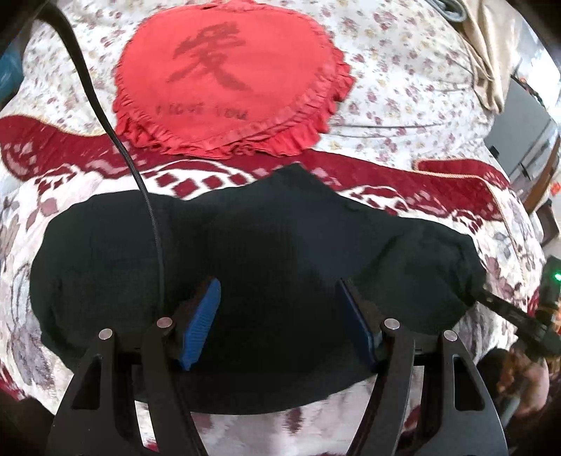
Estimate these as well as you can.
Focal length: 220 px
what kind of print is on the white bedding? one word Floral
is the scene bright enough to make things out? Yes, bright and clear
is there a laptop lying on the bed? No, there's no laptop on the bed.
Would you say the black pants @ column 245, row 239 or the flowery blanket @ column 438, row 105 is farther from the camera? The flowery blanket
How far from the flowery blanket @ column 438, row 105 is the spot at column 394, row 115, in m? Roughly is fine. 0.20 meters
